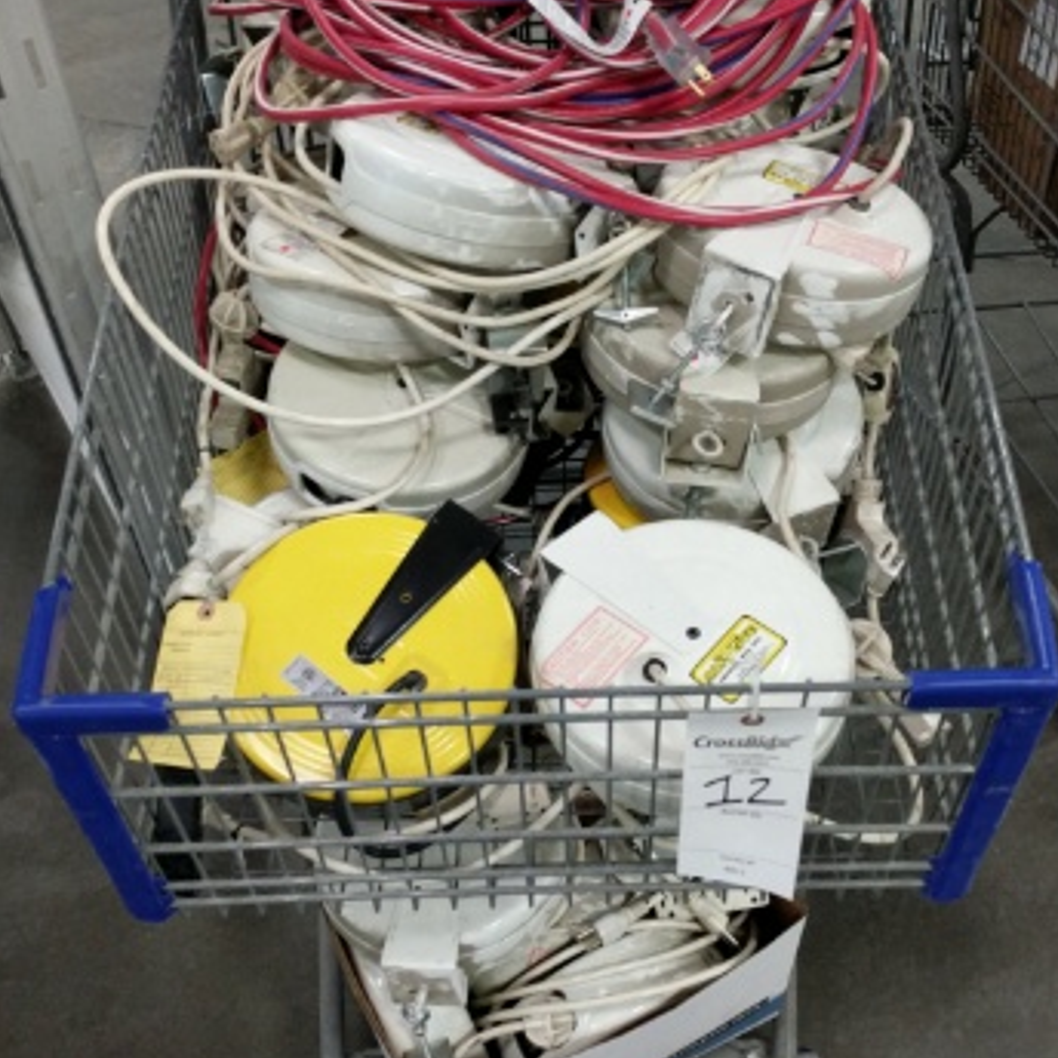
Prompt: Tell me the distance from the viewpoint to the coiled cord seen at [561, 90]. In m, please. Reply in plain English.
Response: The coiled cord seen at [561, 90] appears at a camera distance of 1.228 m.

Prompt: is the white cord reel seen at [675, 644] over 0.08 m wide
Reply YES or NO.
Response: YES

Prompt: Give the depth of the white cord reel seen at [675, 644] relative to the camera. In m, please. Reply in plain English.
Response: The depth of the white cord reel seen at [675, 644] is 1.120 m.

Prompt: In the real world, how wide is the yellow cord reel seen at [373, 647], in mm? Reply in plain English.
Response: The physical width of the yellow cord reel seen at [373, 647] comes out to 206 mm.

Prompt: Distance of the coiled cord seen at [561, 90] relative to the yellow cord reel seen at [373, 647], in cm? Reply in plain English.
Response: A straight line from the yellow cord reel seen at [373, 647] to the coiled cord seen at [561, 90] would be 39.0 cm long.

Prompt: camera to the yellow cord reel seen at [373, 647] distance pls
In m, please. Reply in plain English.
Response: In camera coordinates, the yellow cord reel seen at [373, 647] has a depth of 1.154 m.

